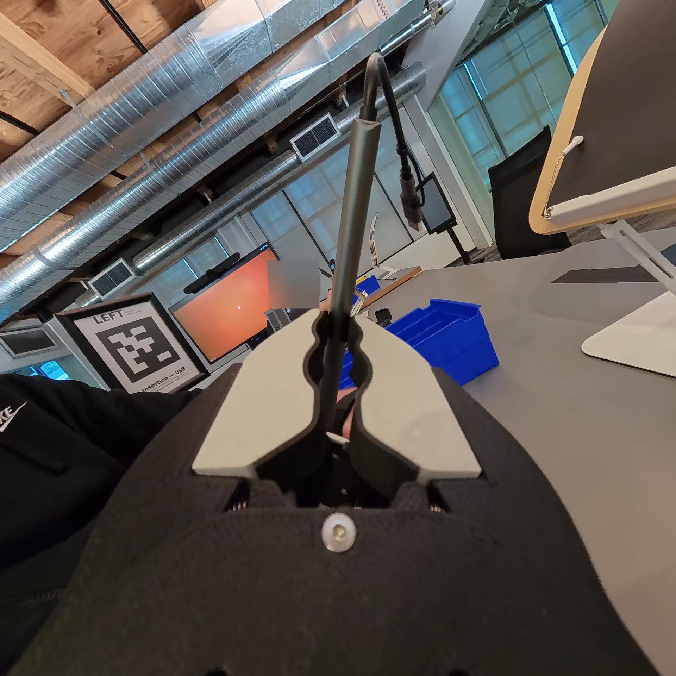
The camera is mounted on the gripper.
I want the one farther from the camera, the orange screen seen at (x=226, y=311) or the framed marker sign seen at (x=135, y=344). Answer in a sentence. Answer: Given the orange screen seen at (x=226, y=311) and the framed marker sign seen at (x=135, y=344), the farther one from the lens is the orange screen.
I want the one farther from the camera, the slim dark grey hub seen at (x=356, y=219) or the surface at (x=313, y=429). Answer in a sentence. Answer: Given the slim dark grey hub seen at (x=356, y=219) and the surface at (x=313, y=429), the farther one from the lens is the slim dark grey hub seen at (x=356, y=219).
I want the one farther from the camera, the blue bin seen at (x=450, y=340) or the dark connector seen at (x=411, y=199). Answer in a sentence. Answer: Given the blue bin seen at (x=450, y=340) and the dark connector seen at (x=411, y=199), the farther one from the lens is the blue bin.
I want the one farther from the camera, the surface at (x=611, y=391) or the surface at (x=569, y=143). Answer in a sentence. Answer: Given the surface at (x=611, y=391) and the surface at (x=569, y=143), the farther one from the lens is the surface at (x=569, y=143).
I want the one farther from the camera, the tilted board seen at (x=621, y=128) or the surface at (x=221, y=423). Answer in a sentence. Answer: Given the tilted board seen at (x=621, y=128) and the surface at (x=221, y=423), the farther one from the lens is the tilted board seen at (x=621, y=128).
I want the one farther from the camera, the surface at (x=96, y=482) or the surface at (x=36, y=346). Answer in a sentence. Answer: Given the surface at (x=96, y=482) and the surface at (x=36, y=346), the farther one from the lens is the surface at (x=36, y=346).
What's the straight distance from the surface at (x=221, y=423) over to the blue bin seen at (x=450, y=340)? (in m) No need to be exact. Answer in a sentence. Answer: From the surface at (x=221, y=423) to the blue bin seen at (x=450, y=340) it is 0.40 m.
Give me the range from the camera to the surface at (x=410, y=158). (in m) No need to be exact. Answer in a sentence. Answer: The picture puts the surface at (x=410, y=158) at a depth of 4.46 m.
